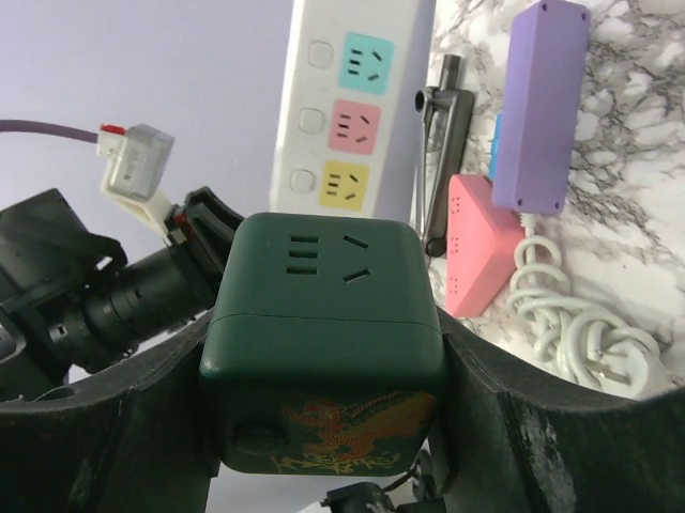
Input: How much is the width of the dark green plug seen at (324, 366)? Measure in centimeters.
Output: Approximately 5.4 centimeters
